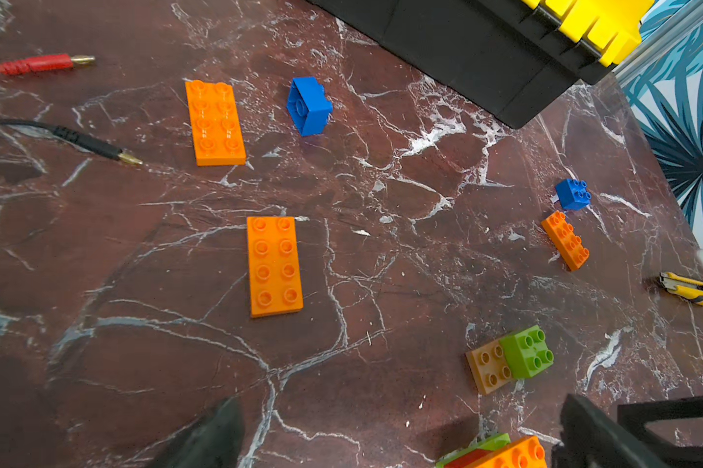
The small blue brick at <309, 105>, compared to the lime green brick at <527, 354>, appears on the left side in the image.
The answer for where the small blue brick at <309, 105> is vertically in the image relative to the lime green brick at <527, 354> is up.
